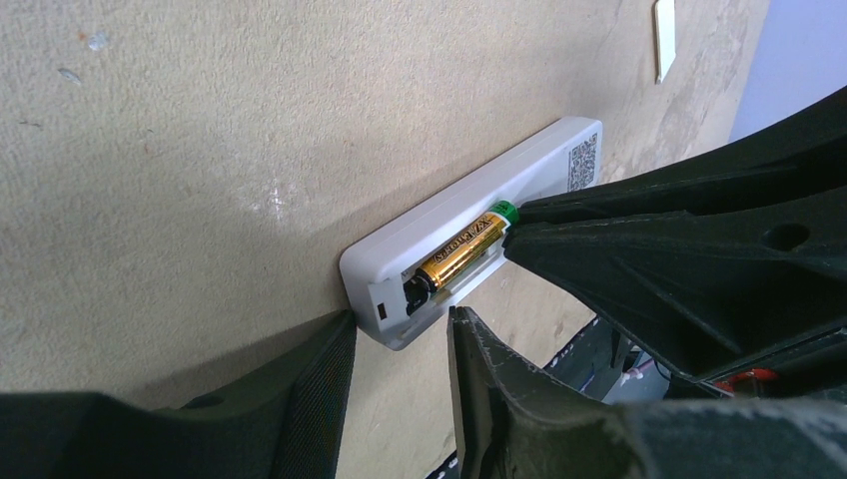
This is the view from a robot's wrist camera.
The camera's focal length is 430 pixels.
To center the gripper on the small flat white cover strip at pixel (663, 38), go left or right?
Right

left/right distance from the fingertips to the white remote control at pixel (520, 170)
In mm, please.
Right: 44 mm

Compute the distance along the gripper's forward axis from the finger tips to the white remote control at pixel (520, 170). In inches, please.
Roughly 2.1 in

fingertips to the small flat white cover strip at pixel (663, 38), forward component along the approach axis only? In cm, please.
Roughly 20.9 cm

